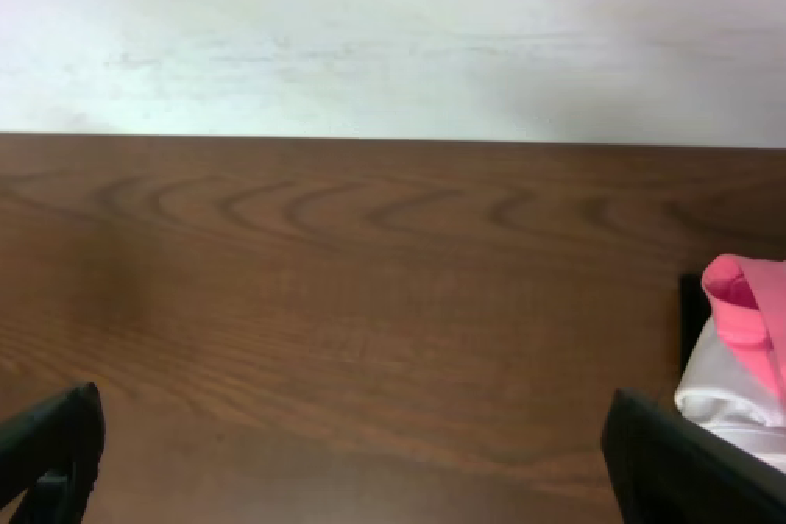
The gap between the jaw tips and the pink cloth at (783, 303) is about 34 cm.
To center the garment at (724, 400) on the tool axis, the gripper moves 24 cm right and 16 cm down.
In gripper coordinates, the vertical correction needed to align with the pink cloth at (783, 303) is 9 cm down.
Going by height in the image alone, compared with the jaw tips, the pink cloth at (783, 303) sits higher.
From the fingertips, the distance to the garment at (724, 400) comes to 34 cm.
